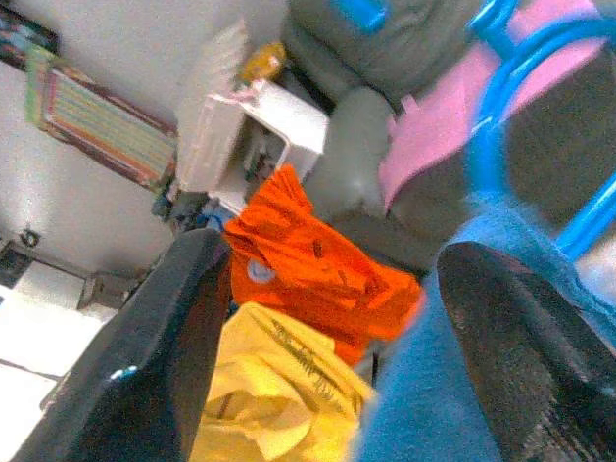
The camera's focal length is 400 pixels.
1. Which is further off, point (368,336) or point (516,246)?
Point (368,336)
2. What depth would a depth sensor at the camera report for point (228,117)?
120.5cm
3. what is distance of point (310,425) to the camera
77.4cm
4. What distance is point (380,162) from the camera at?
112.0cm
5. Along the viewing direction, how far away is point (386,311)?
104.6cm
6. How far away does point (388,220) sit from the point where this was shot?
104.8cm
7. What's the straight distance from point (368,336) over to point (388,220)?
31.9cm
8. distance from point (516,246) to point (228,117)?
119.0cm
